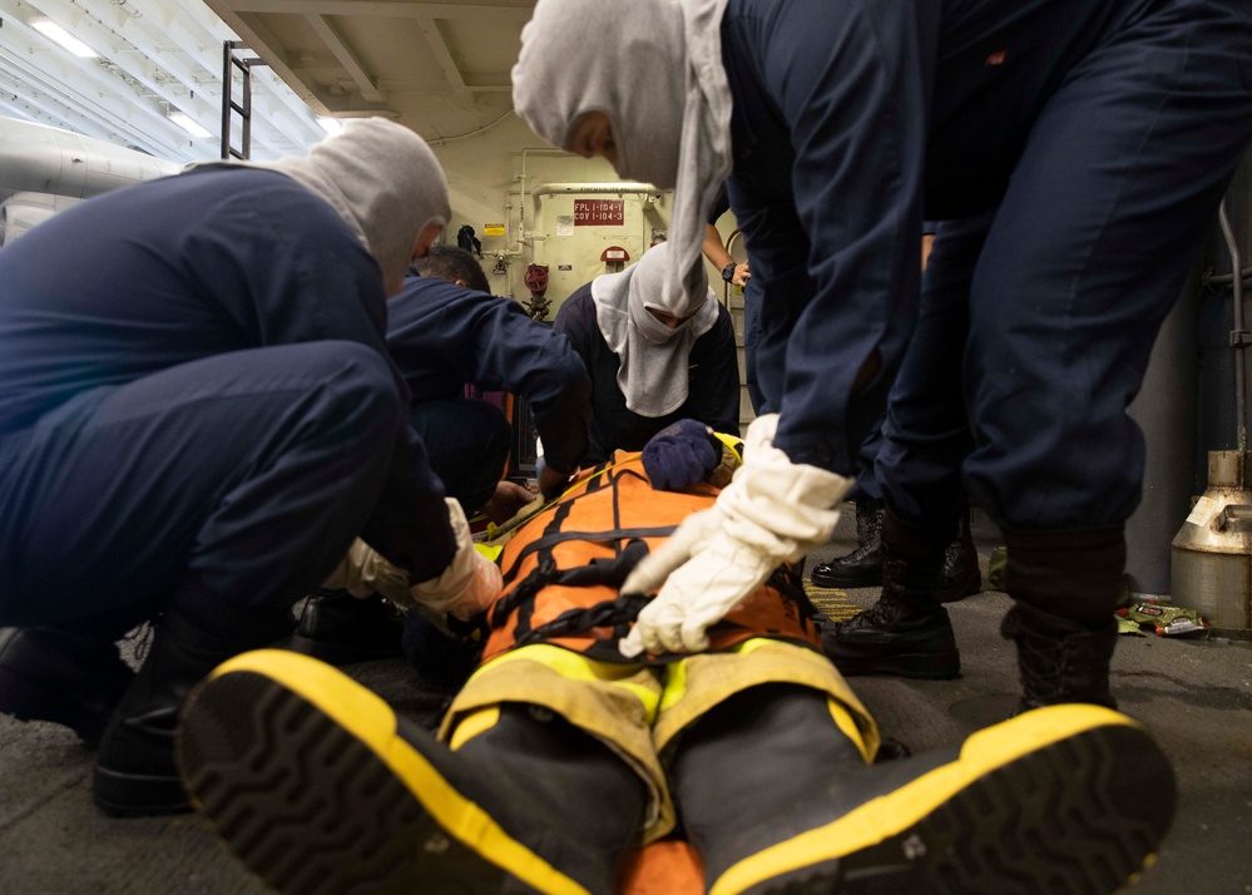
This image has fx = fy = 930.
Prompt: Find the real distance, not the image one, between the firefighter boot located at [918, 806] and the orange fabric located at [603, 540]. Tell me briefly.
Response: roughly 0.624 m

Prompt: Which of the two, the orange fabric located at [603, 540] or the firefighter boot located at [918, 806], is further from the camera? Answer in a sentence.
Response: That's the orange fabric.

